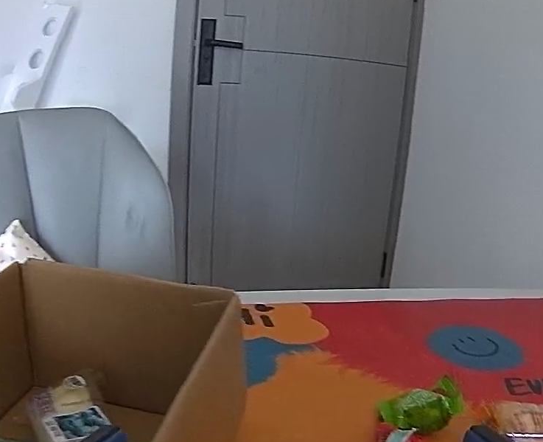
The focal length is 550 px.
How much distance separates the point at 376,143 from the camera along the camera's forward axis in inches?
76.07

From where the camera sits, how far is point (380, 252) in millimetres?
2057

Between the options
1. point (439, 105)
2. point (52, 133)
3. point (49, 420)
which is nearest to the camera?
point (49, 420)

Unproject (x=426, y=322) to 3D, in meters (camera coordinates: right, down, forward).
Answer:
(0.148, 0.095, 0.503)

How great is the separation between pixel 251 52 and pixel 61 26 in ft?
2.062

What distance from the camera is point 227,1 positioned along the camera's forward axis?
171.2 cm

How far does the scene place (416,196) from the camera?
1856 mm

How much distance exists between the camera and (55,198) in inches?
34.29

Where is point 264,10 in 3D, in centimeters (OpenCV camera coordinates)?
(-2.7, -70.3, 174.0)

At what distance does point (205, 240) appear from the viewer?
192.2cm

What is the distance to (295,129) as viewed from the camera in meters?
1.869

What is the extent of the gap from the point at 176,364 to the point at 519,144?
119.6cm

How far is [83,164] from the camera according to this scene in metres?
0.893

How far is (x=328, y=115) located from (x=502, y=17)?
0.719 m

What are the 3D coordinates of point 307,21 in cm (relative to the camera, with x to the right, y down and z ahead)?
(11.5, -67.6, 177.2)

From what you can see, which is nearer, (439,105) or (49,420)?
(49,420)

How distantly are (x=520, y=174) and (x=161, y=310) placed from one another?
1172 mm

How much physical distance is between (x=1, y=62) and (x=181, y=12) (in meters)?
0.617

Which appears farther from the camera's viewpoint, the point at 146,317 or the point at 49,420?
the point at 146,317

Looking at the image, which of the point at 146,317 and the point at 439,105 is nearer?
the point at 146,317

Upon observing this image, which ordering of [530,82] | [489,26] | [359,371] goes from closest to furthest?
[359,371] → [530,82] → [489,26]

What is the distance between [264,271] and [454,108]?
34.82 inches

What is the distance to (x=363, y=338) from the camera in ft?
1.535
